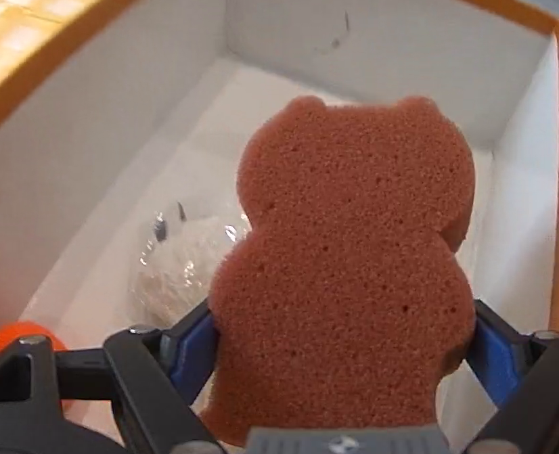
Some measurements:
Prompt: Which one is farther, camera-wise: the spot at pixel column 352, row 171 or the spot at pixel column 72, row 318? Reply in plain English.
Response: The more distant is the spot at pixel column 72, row 318.

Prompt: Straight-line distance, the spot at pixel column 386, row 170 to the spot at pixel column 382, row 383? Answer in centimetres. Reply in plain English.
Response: Just about 5.1 cm.

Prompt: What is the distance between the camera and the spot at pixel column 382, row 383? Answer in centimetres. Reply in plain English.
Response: Around 10.7 cm.

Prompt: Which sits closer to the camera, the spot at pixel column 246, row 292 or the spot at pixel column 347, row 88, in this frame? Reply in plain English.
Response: I'd say the spot at pixel column 246, row 292.

